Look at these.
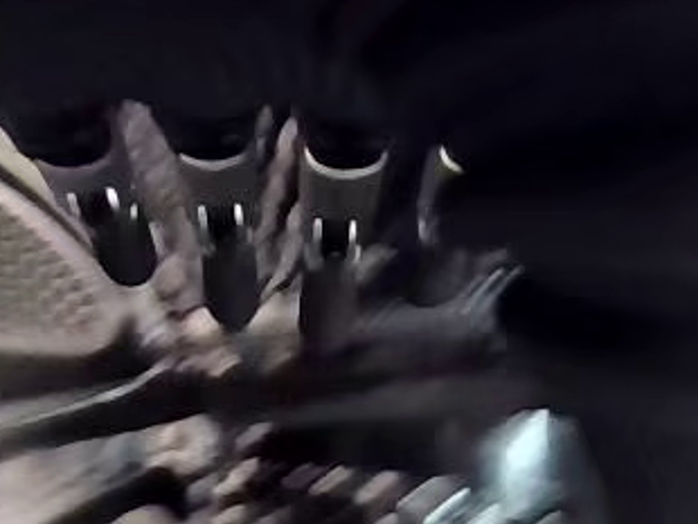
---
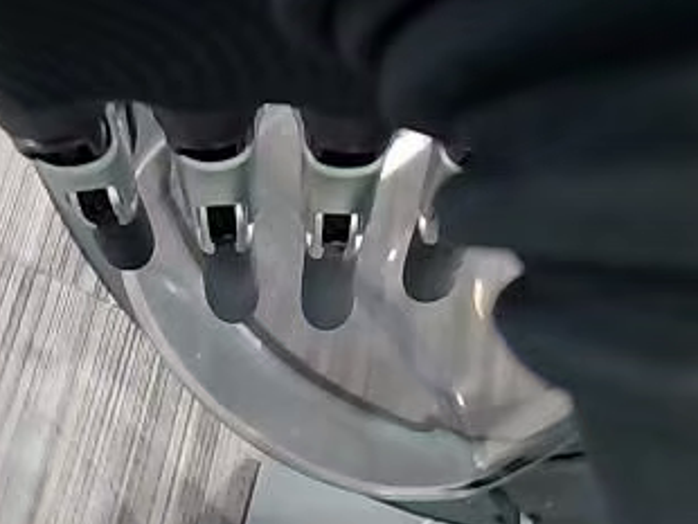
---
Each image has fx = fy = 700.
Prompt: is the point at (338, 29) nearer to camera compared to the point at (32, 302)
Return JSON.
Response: {"value": true}

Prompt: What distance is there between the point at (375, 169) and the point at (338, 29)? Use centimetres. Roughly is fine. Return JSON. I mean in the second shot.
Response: {"value_cm": 8}

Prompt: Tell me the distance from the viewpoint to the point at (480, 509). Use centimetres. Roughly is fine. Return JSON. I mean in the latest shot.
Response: {"value_cm": 39}

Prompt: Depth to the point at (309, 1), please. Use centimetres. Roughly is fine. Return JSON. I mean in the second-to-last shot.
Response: {"value_cm": 6}

